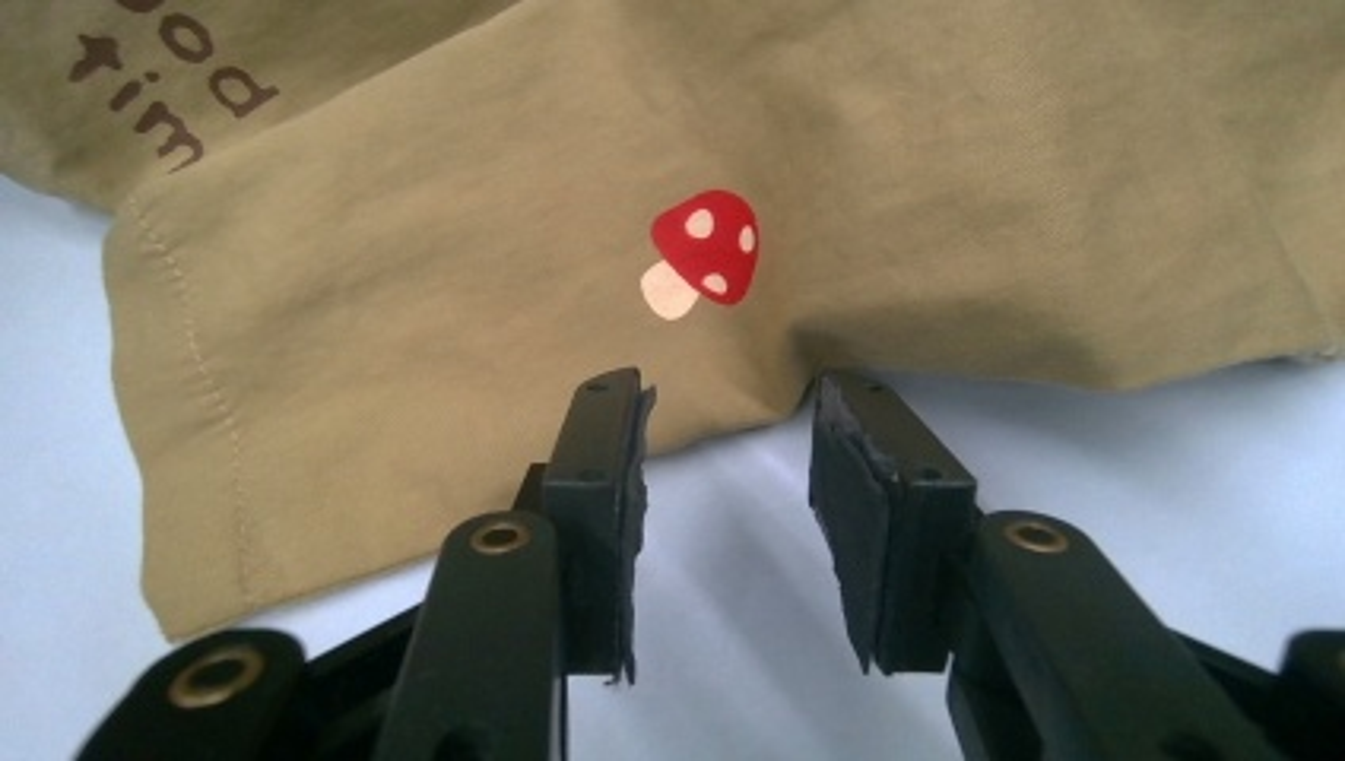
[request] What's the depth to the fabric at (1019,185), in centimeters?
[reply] 11.4 cm
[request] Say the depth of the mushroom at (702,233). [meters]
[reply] 0.146 m
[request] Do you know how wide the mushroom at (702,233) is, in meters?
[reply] 0.019 m
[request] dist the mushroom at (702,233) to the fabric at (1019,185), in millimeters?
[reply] 61 mm
